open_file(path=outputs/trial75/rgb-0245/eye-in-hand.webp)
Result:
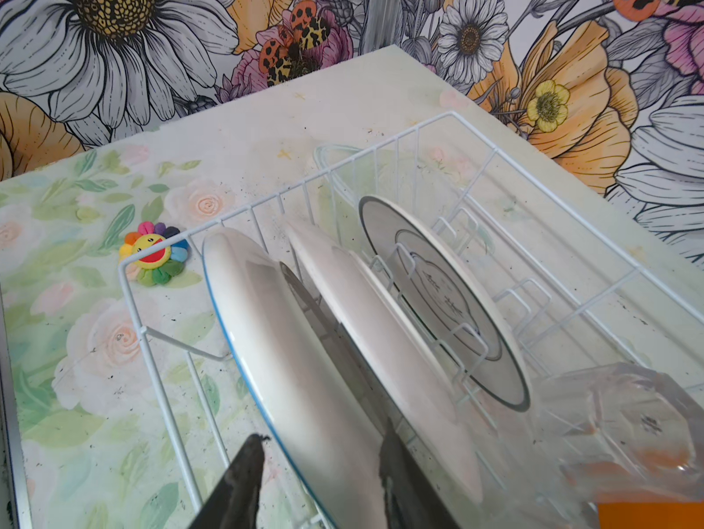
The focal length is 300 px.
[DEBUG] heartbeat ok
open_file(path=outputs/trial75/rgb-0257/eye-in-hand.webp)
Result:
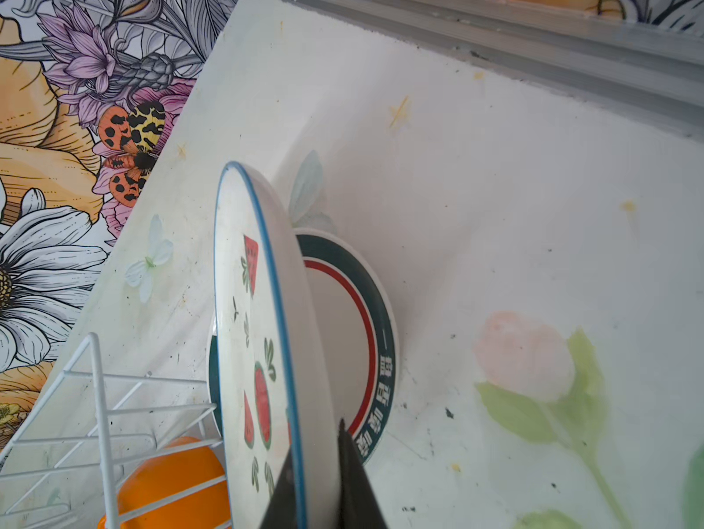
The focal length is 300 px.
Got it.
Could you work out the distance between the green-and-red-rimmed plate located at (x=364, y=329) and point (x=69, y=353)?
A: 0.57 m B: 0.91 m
A
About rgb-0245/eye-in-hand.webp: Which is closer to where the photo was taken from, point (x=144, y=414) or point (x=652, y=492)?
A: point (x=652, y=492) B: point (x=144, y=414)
A
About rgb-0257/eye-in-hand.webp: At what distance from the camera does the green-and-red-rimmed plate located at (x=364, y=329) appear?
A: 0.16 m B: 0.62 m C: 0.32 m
A
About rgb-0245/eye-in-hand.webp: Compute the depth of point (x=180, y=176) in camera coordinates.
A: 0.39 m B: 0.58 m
A
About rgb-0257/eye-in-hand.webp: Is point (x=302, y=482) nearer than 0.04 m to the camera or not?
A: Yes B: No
B
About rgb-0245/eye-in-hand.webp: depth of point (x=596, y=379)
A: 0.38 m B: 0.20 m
B
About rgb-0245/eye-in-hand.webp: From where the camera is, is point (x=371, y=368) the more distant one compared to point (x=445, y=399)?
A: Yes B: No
B
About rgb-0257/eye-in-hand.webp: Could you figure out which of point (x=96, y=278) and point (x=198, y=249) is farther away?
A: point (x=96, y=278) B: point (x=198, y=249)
A
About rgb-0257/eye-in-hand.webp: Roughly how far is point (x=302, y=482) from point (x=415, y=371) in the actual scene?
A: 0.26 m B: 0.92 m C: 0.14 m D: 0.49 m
C
